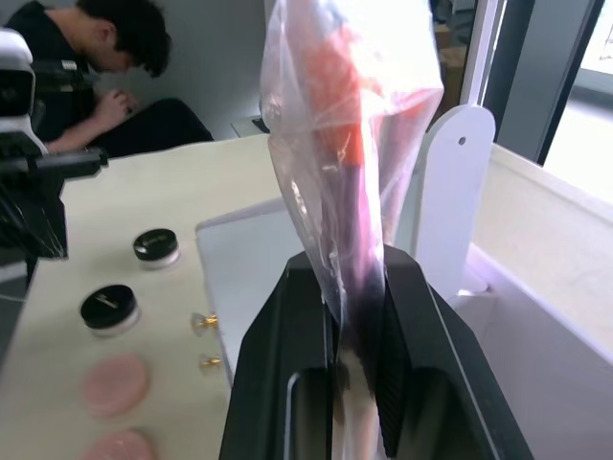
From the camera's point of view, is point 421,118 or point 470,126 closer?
point 421,118

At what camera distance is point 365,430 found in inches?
3.06

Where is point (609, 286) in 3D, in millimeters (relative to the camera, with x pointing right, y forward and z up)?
(346, 419, -69)

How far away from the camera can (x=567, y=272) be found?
0.44 m

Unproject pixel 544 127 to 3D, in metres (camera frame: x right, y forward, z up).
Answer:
(0.576, 0.892, 0.233)

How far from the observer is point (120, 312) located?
0.38m

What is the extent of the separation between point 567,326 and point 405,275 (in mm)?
193

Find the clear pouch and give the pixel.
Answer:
[350, 143]

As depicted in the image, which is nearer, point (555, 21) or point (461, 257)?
point (461, 257)

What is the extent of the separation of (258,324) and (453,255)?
185 millimetres

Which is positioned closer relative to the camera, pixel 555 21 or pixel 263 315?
pixel 263 315

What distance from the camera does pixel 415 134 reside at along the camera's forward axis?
7.4 cm

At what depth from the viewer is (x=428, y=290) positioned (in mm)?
66

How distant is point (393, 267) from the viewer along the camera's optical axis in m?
0.07

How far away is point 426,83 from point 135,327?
0.38 metres

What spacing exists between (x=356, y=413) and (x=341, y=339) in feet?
0.06

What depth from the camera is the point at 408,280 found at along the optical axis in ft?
0.22

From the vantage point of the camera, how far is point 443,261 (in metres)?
0.22
